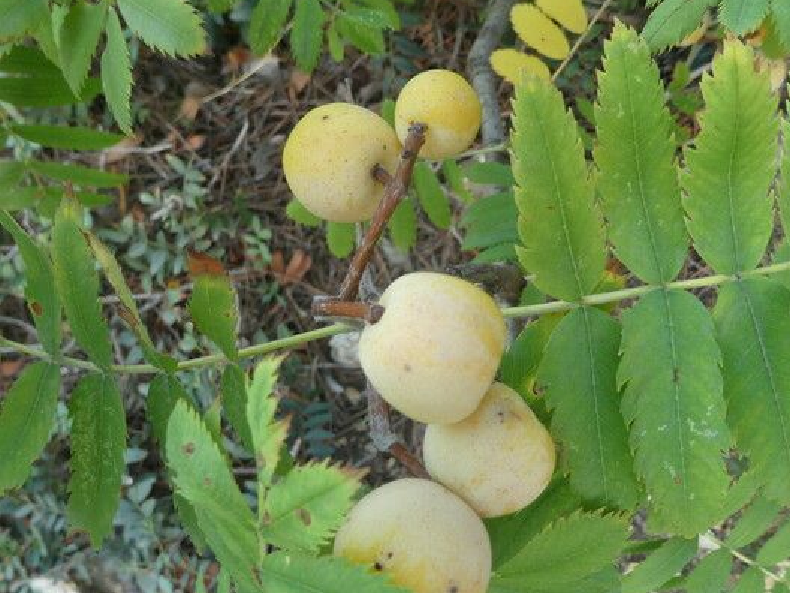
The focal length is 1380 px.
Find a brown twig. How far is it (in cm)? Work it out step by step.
Position in the image: (383, 211)
Endpoints: (343, 300), (422, 126)
Apparent size = √((422 - 343)² + (300 - 126)²) = 191 px
Physical size ≈ 3.4 cm
Distance = focal length × physical size / apparent size = 1380 × 3.4 / 191 = 24.6 cm
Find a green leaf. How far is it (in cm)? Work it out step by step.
Position in the image: (638, 160)
Endpoints: (620, 26), (653, 280)
Apparent size = √((653 - 620)² + (280 - 26)²) = 256 px
Physical size ≈ 4.5 cm
Distance = focal length × physical size / apparent size = 1380 × 4.5 / 256 = 24.3 cm
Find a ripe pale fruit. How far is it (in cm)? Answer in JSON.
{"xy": [422, 547], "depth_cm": 21.8}
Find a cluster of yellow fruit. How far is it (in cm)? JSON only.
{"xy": [427, 367], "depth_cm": 22.2}
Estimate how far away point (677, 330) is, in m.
0.24
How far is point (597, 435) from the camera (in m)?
0.24
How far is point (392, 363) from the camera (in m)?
0.23
